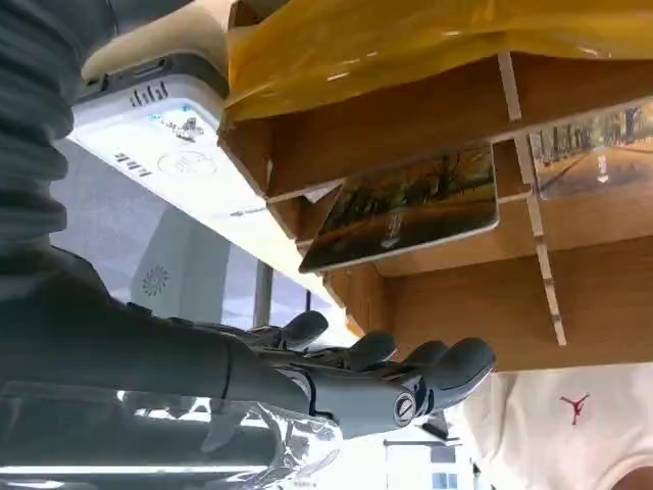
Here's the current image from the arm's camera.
point (380, 320) z-depth ... 25.9 centimetres
point (146, 139) depth estimate ... 23.4 centimetres
point (187, 27) z-depth ... 19.8 centimetres
camera depth of point (303, 146) ... 18.0 centimetres
3D dist point (146, 139) to point (187, 27) ... 6.3 centimetres
point (110, 78) distance to camera ... 21.4 centimetres
point (293, 157) z distance from camera ... 17.9 centimetres
